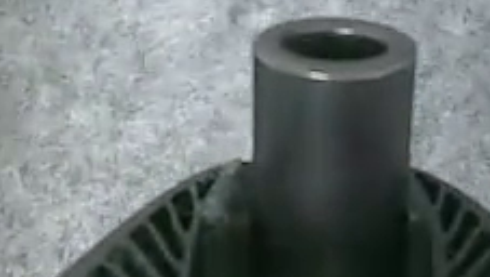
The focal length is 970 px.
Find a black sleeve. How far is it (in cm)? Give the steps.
Pixel: (331, 141)
Endpoints: (253, 181), (406, 184)
Apparent span = √((406 − 253)² + (184 − 181)²) = 153 px
True span ≈ 1.8 cm
Depth = focal length × true span ÷ apparent span = 970 × 1.8 ÷ 153 = 11.4 cm
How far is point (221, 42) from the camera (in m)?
0.257
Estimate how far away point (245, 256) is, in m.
0.119
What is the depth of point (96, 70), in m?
0.262
